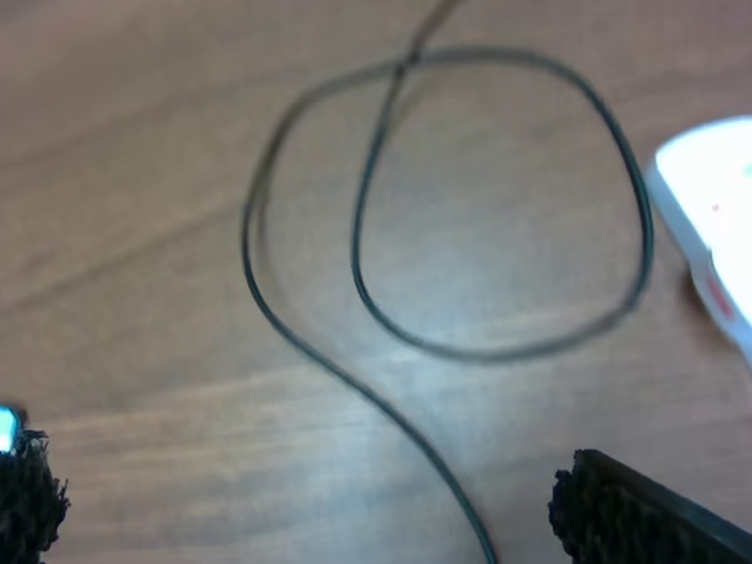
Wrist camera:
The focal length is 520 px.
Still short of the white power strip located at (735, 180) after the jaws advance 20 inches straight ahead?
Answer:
No
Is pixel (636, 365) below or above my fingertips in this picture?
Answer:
Above
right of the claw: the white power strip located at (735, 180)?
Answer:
Yes
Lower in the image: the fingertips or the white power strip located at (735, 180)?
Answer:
The fingertips
